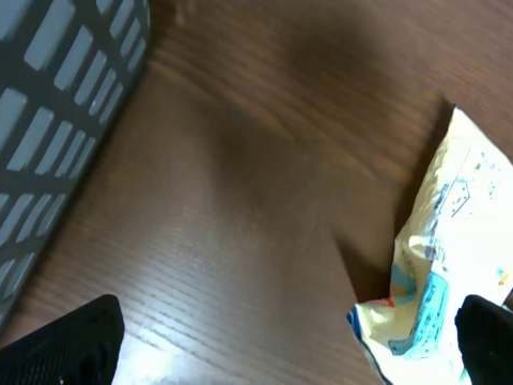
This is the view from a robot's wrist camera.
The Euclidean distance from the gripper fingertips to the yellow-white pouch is 21.0 cm.
